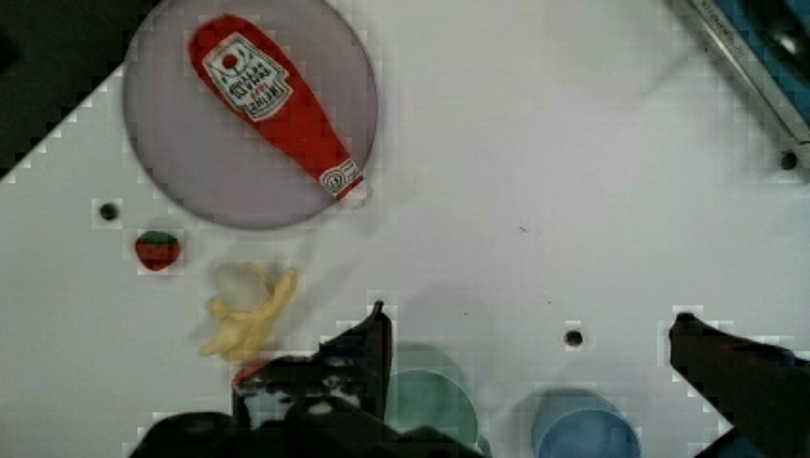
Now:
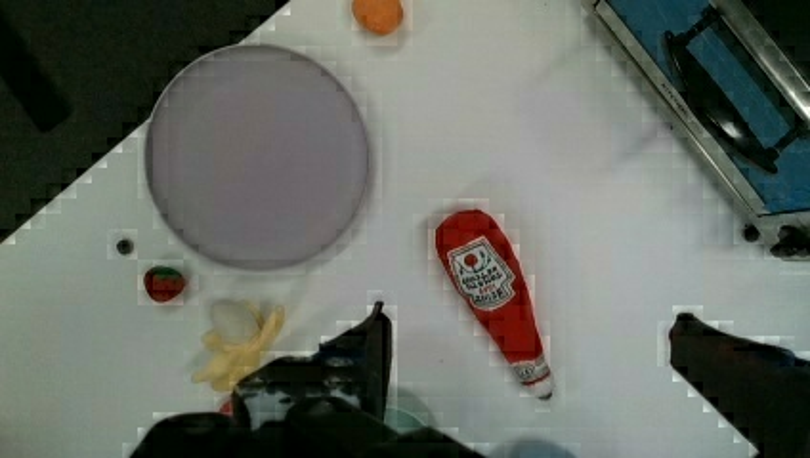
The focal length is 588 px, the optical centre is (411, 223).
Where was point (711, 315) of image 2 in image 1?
hidden
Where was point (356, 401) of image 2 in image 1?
on the gripper
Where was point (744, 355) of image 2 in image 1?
on the gripper
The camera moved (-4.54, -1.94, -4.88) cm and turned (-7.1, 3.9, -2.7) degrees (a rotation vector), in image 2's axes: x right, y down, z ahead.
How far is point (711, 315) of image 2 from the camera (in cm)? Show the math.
In image 1: hidden, so can't triangulate
Depth: about 65.2 cm
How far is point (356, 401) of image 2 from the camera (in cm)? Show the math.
In image 1: it moves with the camera, so can't triangulate
Depth: about 11.1 cm
